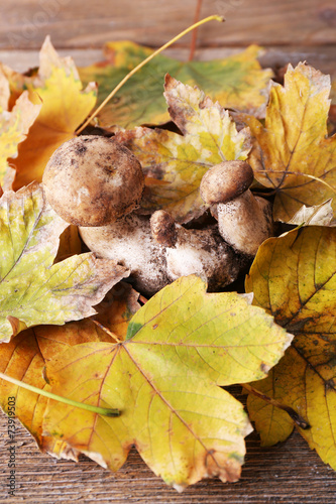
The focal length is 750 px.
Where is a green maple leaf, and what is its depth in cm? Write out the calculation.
Location: (169, 384)
Edges: (60, 441), (277, 326)
Apparent size = √((277 − 60)² + (441 − 326)²) = 246 px
Physical size ≈ 9.8 cm
Distance = focal length × physical size ÷ apparent size = 750 × 9.8 ÷ 246 = 29.9 cm
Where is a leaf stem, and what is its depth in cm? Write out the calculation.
Location: (143, 64)
Edges: (76, 130), (217, 15)
Apparent size = √((217 − 76)² + (130 − 15)²) = 182 px
Physical size ≈ 9.0 cm
Distance = focal length × physical size ÷ apparent size = 750 × 9.0 ÷ 182 = 37.1 cm
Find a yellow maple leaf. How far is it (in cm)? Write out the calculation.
Location: (51, 112)
Edges: (25, 184), (66, 57)
Apparent size = √((66 − 25)² + (184 − 57)²) = 133 px
Physical size ≈ 7.0 cm
Distance = focal length × physical size ÷ apparent size = 750 × 7.0 ÷ 133 = 39.5 cm
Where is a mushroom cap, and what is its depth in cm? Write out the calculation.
Location: (93, 180)
Edges: (42, 179), (143, 181)
Apparent size = √((143 − 42)² + (181 − 179)²) = 101 px
Physical size ≈ 4.3 cm
Distance = focal length × physical size ÷ apparent size = 750 × 4.3 ÷ 101 = 31.9 cm
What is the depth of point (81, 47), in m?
0.50
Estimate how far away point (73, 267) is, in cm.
32.6
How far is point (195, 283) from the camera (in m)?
0.31
